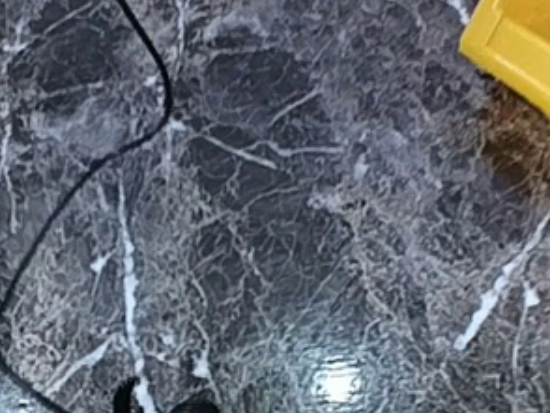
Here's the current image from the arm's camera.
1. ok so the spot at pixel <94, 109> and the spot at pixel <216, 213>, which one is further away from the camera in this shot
the spot at pixel <94, 109>
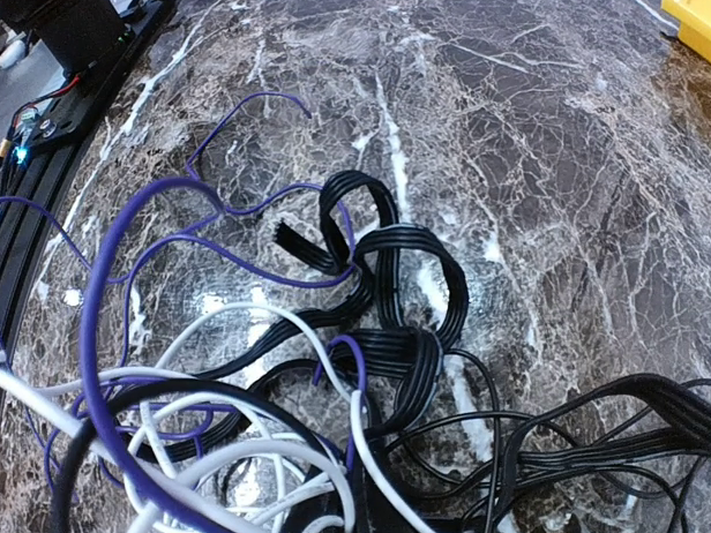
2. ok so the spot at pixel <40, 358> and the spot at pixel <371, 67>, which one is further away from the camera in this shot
the spot at pixel <371, 67>
